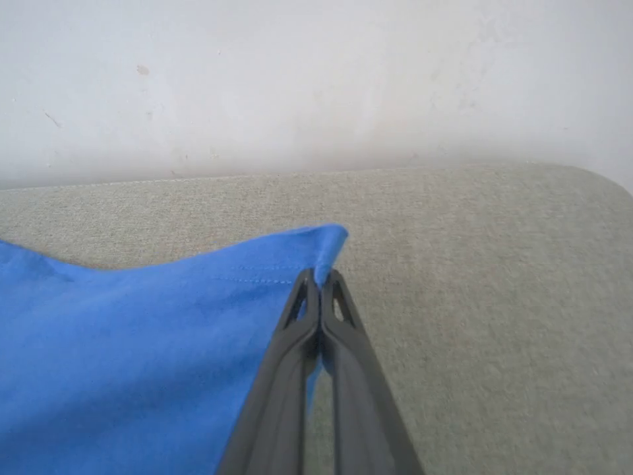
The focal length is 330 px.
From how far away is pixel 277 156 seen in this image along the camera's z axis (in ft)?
1.225

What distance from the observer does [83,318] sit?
0.669ft

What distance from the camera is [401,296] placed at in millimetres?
219

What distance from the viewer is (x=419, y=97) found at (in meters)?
0.306

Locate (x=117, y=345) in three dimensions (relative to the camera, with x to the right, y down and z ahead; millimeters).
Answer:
(-118, 64, 192)

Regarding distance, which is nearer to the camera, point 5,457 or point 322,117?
point 5,457

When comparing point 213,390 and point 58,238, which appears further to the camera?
point 58,238

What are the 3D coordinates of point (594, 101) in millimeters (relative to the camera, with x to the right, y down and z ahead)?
(272, -133, 303)

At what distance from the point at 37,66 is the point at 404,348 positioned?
0.382 m

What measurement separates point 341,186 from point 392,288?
107 mm

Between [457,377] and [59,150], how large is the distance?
0.451 meters

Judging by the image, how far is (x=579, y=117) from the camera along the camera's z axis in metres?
0.320

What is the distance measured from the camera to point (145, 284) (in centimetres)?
21.3

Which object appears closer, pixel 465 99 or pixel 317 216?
pixel 317 216

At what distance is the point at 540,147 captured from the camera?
35.7cm

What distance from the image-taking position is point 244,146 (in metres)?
0.360

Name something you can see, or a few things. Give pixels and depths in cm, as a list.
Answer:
- pale wall (296, 80): 29.3 cm

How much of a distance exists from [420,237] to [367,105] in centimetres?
14.9
